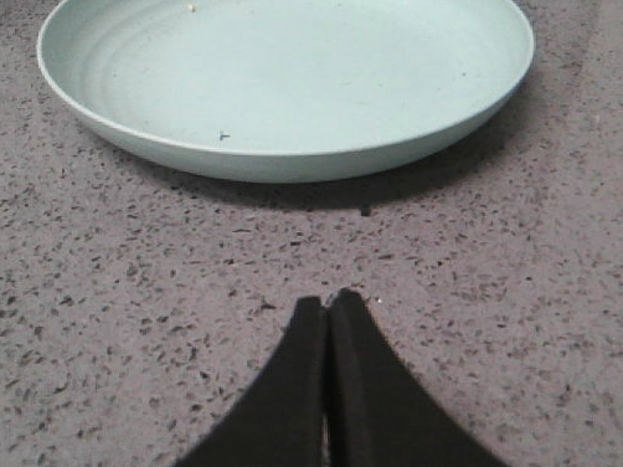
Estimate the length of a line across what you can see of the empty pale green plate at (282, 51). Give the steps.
Physical size ≈ 18.2 cm
Edges: (37, 62), (533, 62)
Apparent size = 533 - 37 = 496 px
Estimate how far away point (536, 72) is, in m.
0.28
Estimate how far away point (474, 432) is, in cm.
14.3
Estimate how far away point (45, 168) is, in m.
0.22
